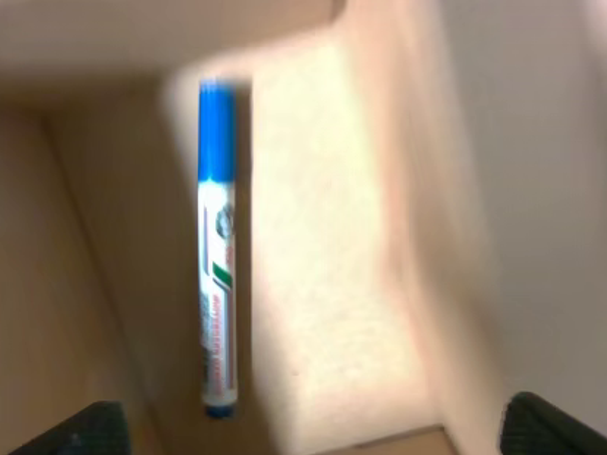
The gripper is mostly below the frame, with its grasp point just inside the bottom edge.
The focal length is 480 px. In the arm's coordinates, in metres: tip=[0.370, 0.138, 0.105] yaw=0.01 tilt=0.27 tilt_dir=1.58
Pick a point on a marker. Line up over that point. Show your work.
Marker: at (216, 102)
Where the gripper would land: (312, 296)
Offset right in the picture ≈ -0.039 m
Offset up in the picture ≈ 0.082 m
Picture right, in the arm's axes = (cos(yaw), sin(yaw)) = (cos(0.01), sin(0.01)) = (1.000, 0.010)
Picture up, in the arm's axes = (-sin(yaw), cos(yaw)) = (-0.010, 1.000)
Move = offset right × picture right + offset up × picture up = -0.039 × (1.000, 0.010) + 0.082 × (-0.010, 1.000) = (-0.040, 0.082) m
New position = tip + move = (0.370, 0.138) + (-0.040, 0.082) = (0.330, 0.220) m
Distance to move = √((-0.040)² + 0.082²) = 0.091 m
Lined up before moving (within 0.02 m)? 0.091 ≥ 0.02, so no
